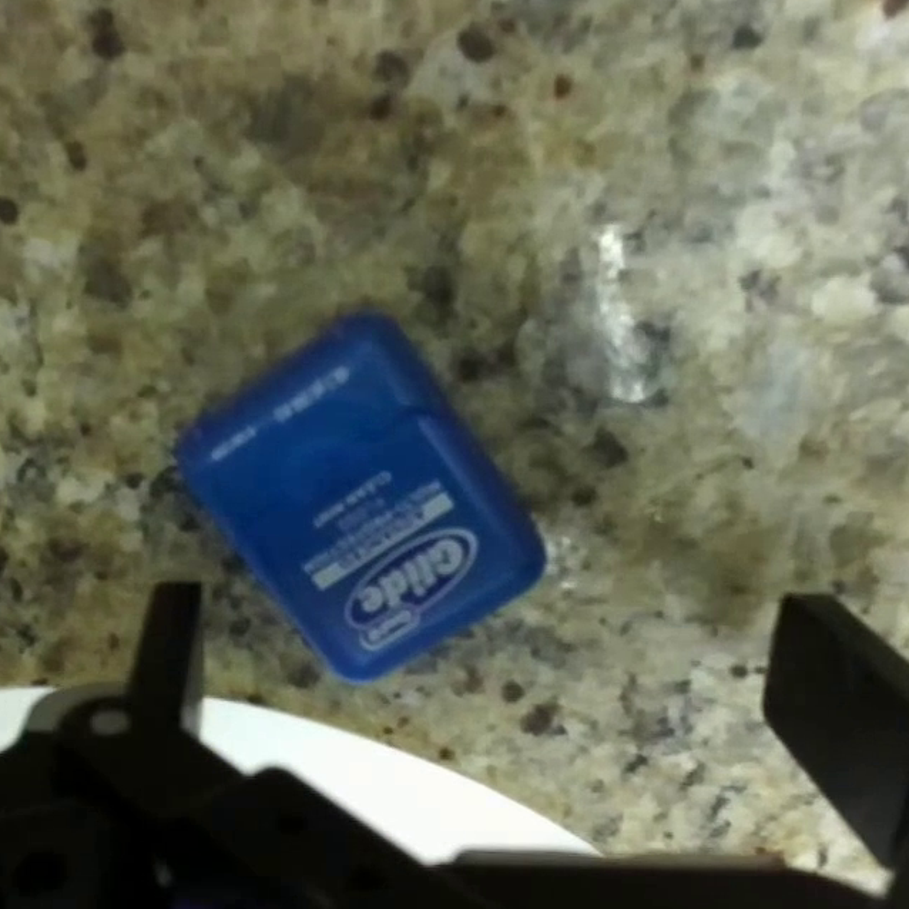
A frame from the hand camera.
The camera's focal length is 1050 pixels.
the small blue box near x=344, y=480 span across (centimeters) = 3.9
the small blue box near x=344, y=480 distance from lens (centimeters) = 15.4
